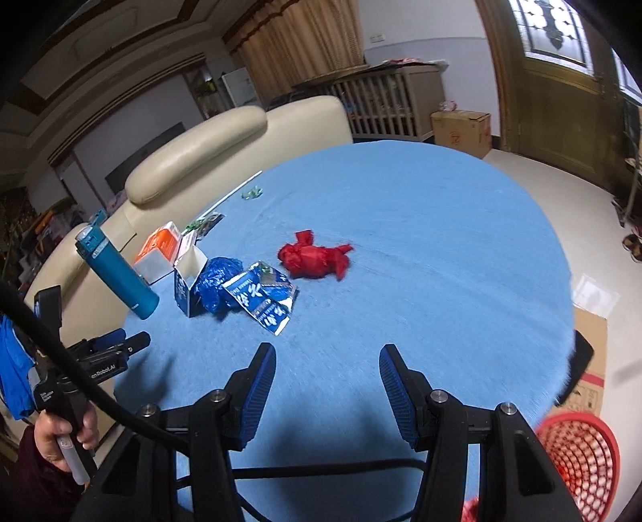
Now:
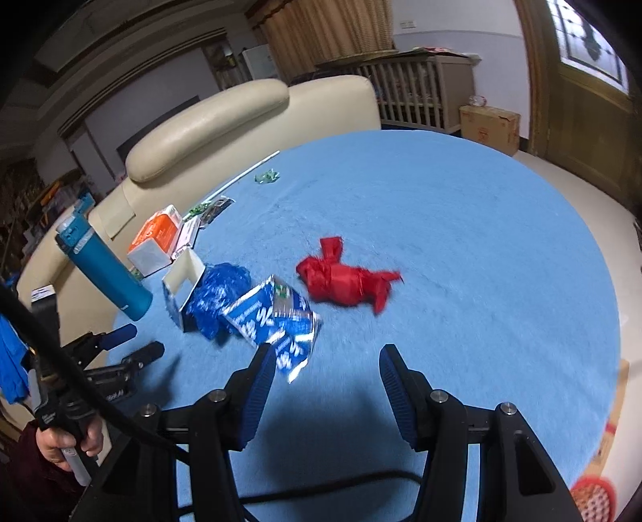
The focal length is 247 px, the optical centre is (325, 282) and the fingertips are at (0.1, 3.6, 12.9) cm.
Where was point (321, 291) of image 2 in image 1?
[296, 266]
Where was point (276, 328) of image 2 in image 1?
[264, 297]
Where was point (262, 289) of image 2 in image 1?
[251, 270]
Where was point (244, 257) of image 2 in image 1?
[236, 255]
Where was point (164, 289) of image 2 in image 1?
[176, 276]
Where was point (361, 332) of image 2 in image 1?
[327, 293]
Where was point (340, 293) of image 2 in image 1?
[309, 265]
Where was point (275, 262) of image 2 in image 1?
[261, 255]
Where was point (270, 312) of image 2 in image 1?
[259, 287]
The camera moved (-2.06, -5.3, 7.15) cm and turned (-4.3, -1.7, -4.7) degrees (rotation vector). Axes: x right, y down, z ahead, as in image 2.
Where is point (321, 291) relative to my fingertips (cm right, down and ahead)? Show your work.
Same point in image 1: (296, 266)
Lens distortion: small
Corrected for the turn = (296, 266) rotated by (4.3, 1.7, 4.7) degrees = (305, 245)
Parallax in y = 245 - 291 = -46 px
Pixels from centre = 245 - 282 = -37 px
Depth = (focal length * move down - pixels from centre * move ahead) / parallax = (247 * (-5.3) - (-37) * 7.15) / (-46) = (-1309.1 - (-264.55)) / (-46) = -1044.55 / (-46) = 22.7 cm
Right of the camera = (x - centre x) * depth / focal length = (321 - 325) * 22.7 / 247 = -0.4 cm
Down from the camera = (y - centre y) * depth / focal length = (291 - 282) * 22.7 / 247 = 0.8 cm
From the fingertips = (right, down, depth) - fingertips = (-0.4, 0.8, 22.7) - (0.1, 3.6, 12.9) = (-0.5, -2.8, 9.8) cm
Between the fingers? no
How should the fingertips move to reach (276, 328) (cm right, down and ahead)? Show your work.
Same point in image 1: (264, 297)
Lens distortion: small
Corrected for the turn = (264, 297) rotated by (4.3, 1.7, 4.7) degrees = (272, 274)
Parallax in y = 274 - 328 = -54 px
Pixels from centre = 274 - 282 = -8 px
Depth = (focal length * move down - pixels from centre * move ahead) / parallax = (247 * (-5.3) - (-8) * 7.15) / (-54) = (-1309.1 - (-57.2)) / (-54) = -1251.9 / (-54) = 23.2 cm
Right of the camera = (x - centre x) * depth / focal length = (276 - 325) * 23.2 / 247 = -4.6 cm
Down from the camera = (y - centre y) * depth / focal length = (328 - 282) * 23.2 / 247 = 4.3 cm
From the fingertips = (right, down, depth) - fingertips = (-4.6, 4.3, 23.2) - (0.1, 3.6, 12.9) = (-4.7, 0.7, 10.3) cm
Between the fingers? no
